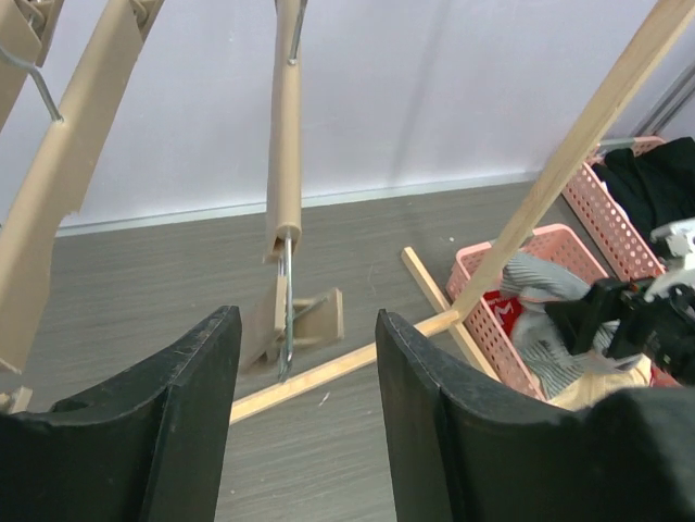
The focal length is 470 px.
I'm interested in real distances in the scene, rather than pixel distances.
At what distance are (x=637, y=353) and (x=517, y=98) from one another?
1.517 ft

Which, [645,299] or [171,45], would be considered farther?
[171,45]

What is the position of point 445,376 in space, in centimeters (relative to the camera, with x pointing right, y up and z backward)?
(1.8, -2.2, -9.0)

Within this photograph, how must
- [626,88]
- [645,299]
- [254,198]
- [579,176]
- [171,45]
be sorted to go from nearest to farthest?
[626,88] < [645,299] < [171,45] < [254,198] < [579,176]

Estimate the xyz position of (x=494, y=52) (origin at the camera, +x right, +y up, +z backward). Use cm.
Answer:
(21.4, 30.4, -70.3)

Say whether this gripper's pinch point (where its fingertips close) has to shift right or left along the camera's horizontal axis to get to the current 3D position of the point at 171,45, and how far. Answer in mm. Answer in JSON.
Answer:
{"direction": "left", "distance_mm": 198}

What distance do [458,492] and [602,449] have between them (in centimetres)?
3.3

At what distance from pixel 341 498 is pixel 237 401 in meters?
0.17

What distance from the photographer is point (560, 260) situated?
784mm

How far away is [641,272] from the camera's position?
785 mm

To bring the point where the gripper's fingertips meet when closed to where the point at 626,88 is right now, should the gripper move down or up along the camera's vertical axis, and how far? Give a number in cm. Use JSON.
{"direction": "up", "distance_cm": 15.3}

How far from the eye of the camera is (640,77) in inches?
14.56

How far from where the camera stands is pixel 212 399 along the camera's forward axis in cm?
10.3

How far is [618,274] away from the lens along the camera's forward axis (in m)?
0.83

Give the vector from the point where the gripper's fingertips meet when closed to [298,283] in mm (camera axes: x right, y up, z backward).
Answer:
(-64, -16, -576)

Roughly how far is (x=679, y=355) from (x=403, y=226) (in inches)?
17.74

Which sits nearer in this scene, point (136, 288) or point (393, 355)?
point (393, 355)

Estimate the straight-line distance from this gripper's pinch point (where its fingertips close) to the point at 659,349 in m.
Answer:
0.45

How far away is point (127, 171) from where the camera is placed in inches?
26.56

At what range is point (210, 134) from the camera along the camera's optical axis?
667 millimetres

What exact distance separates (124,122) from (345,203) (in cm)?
38.0

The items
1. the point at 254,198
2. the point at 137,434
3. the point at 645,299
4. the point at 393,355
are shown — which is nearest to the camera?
the point at 137,434

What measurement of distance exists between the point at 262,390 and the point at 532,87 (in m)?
0.64

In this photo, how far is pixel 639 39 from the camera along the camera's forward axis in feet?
1.19

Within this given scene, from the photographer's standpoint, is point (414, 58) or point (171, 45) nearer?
point (171, 45)

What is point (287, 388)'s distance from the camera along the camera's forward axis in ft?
1.98

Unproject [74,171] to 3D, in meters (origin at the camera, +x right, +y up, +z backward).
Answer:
(-0.113, 0.037, -0.185)
